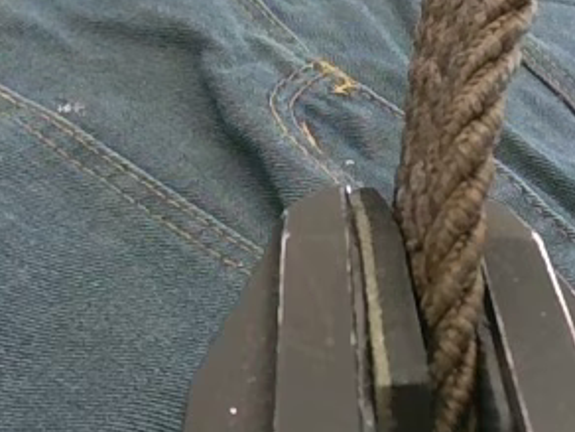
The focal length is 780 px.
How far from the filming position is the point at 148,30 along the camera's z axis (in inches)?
9.54

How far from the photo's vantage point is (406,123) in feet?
0.26

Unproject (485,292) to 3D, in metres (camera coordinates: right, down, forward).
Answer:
(0.017, 0.007, 0.068)

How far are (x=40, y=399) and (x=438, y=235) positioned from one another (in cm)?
11.7

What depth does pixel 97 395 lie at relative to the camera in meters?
0.16

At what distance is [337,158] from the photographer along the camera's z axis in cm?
20.9

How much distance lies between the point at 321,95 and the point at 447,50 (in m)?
0.16

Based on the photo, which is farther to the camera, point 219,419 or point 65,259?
point 65,259

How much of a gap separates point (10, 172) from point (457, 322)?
158 millimetres

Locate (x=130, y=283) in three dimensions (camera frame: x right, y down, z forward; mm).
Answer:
(-36, 15, 180)

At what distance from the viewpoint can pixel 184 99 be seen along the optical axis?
224 millimetres

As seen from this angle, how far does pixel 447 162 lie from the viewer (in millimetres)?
66

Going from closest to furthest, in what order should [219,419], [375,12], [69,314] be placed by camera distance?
1. [219,419]
2. [69,314]
3. [375,12]

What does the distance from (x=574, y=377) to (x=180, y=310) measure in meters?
0.13

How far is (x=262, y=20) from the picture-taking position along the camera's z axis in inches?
9.96

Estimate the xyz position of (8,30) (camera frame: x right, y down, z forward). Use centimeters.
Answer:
(-8.2, -5.5, 23.2)

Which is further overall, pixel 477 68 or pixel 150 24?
pixel 150 24

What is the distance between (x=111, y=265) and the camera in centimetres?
18.3

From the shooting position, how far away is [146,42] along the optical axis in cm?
23.9

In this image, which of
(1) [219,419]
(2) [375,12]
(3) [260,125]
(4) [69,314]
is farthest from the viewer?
(2) [375,12]

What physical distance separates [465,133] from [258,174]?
14.3 centimetres

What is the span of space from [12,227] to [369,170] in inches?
3.57
